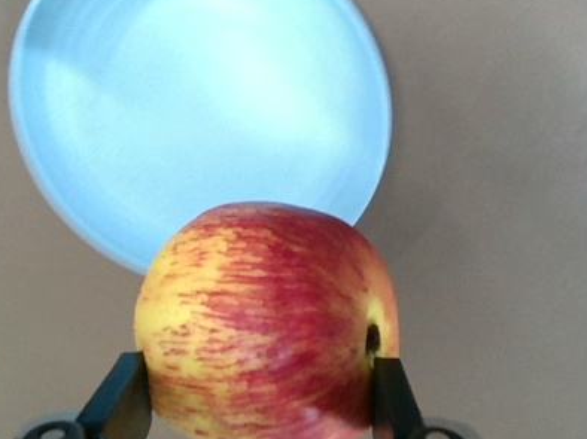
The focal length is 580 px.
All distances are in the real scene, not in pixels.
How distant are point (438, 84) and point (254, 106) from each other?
0.099 m

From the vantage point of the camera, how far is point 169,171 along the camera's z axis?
33.2 cm

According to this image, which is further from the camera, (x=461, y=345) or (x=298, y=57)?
(x=461, y=345)

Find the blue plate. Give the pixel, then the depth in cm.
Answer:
(200, 76), 30.4 cm

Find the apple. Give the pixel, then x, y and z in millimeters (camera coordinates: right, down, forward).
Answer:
(264, 334), at (-7, 26, 134)

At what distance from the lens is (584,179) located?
1.036 ft

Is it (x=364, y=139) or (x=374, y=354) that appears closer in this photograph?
(x=374, y=354)

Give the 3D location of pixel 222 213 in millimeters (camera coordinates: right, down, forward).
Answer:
(-19, -2, 157)

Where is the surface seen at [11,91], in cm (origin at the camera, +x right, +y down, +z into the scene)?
(-14.8, -6.7, 29.9)

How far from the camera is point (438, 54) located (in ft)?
0.960

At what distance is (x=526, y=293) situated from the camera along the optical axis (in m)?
0.354

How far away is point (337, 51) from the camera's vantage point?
28.6 cm

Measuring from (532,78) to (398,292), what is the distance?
0.149 m

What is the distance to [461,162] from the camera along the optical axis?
0.319 metres

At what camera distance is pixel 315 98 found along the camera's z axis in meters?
0.302

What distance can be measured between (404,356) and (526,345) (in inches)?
3.06

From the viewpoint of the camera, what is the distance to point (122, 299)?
0.391 m

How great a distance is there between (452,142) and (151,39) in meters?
0.170

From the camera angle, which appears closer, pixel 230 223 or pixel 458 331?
pixel 230 223
